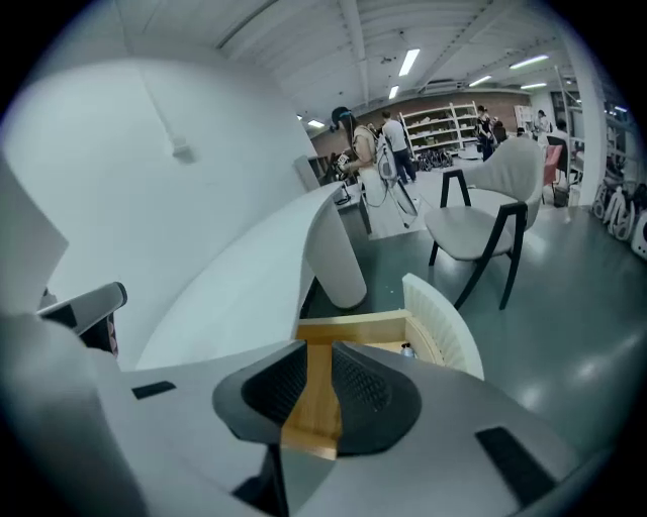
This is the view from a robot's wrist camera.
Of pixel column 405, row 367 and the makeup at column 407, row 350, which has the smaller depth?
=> pixel column 405, row 367
